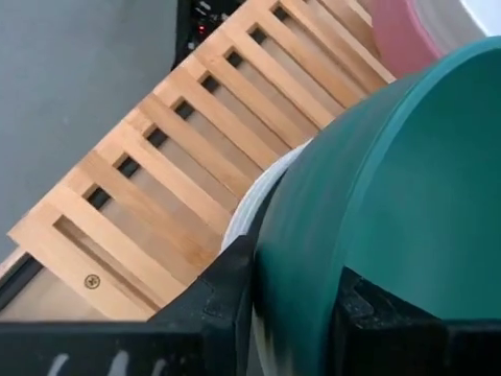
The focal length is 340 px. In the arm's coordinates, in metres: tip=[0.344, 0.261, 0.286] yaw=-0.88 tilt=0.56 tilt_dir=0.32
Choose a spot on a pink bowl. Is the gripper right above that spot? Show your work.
Pink bowl: at (408, 48)
Where the gripper would land: (271, 250)
Error right in the image: about 0.108 m
Error up in the image: about 0.122 m
Image right, in the arm's axes = (cos(yaw), sin(yaw)) = (cos(-0.88), sin(-0.88)) = (0.637, -0.771)
Image up, in the arm's axes = (-sin(yaw), cos(yaw)) = (0.771, 0.637)
Move = error right * image right + error up * image up = 0.108 * (0.637, -0.771) + 0.122 * (0.771, 0.637) = (0.163, -0.006) m
Goal = tip + move = (0.344, 0.261) + (0.163, -0.006) = (0.507, 0.255) m
Length of the move = sqrt(0.163^2 + (-0.006)^2) = 0.163 m
Lined up (within 0.02 m)? 0.163 >= 0.02, so no
